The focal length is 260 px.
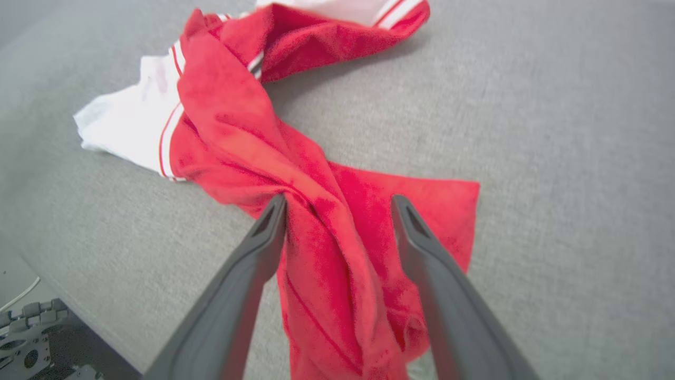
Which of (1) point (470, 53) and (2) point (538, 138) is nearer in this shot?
(2) point (538, 138)

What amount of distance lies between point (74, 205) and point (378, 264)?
256 millimetres

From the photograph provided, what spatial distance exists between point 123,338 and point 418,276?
0.648 ft

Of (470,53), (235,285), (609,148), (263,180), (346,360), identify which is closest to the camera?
(235,285)

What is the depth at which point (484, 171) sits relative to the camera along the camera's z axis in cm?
16.3

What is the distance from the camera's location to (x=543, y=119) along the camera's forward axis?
6.86 inches

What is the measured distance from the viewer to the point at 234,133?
142 millimetres

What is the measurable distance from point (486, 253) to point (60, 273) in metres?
0.303

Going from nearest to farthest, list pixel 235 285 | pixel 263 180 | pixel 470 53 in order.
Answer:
pixel 235 285 < pixel 263 180 < pixel 470 53

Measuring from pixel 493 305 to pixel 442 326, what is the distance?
0.095 metres

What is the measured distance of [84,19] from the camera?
364 millimetres

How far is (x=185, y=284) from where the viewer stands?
0.166m

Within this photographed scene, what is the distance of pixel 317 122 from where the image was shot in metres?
0.197

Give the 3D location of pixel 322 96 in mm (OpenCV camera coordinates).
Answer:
(-11, -73, 207)

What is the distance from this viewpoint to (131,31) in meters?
0.308

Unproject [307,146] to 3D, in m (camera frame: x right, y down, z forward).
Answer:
(-0.019, -0.027, 0.170)

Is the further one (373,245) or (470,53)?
(470,53)

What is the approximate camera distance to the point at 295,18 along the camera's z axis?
0.176 meters

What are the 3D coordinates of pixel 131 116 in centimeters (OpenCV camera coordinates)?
(-18.1, -6.3, 22.3)

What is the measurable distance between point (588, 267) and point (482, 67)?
15.7cm

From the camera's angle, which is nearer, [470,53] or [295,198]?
[295,198]

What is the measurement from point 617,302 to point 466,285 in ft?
0.417

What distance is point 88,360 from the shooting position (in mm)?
166
